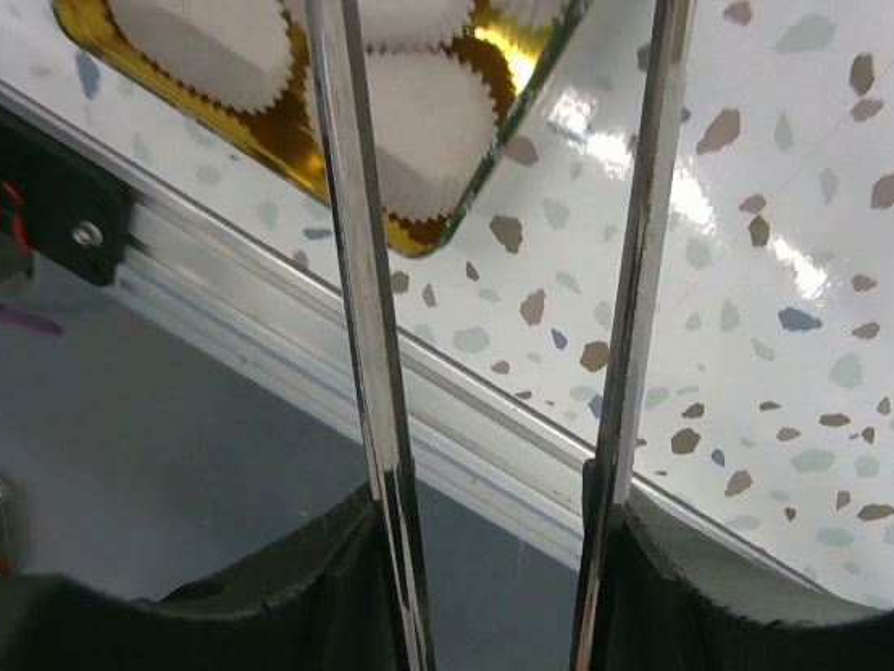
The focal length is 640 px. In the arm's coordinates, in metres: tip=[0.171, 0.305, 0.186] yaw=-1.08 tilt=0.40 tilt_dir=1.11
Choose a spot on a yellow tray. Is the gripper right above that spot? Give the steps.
Yellow tray: at (512, 55)
Where the gripper would land: (591, 241)
Gap right in the image ≈ -0.030 m
Gap up in the image ≈ 0.078 m
Image right, in the arm's axes = (cos(yaw), sin(yaw)) = (cos(-1.08), sin(-1.08)) = (0.471, -0.882)
Image up, in the arm's axes = (-sin(yaw), cos(yaw)) = (0.882, 0.471)
Move = gap right × image right + gap up × image up = -0.030 × (0.471, -0.882) + 0.078 × (0.882, 0.471) = (0.055, 0.063) m
Target = tip + move = (0.171, 0.305) + (0.055, 0.063) = (0.226, 0.368) m
Distance to move = √(0.055² + 0.063²) = 0.084 m
Lined up (within 0.02 m)? 0.084 ≥ 0.02, so no
